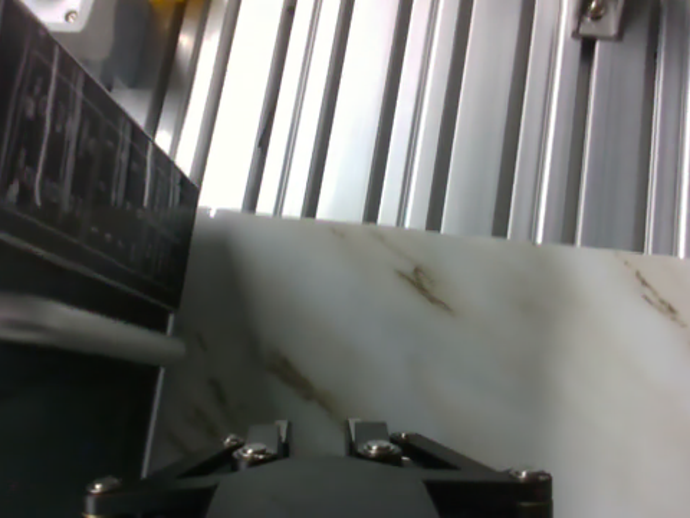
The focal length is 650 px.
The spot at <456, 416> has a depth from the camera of 379 mm.
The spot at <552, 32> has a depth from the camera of 430 mm.
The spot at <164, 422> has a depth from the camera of 396 mm.
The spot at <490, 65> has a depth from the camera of 429 mm.
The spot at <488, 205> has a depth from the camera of 408 mm.
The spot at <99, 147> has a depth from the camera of 275 mm.
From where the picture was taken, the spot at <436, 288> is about 396 mm away.
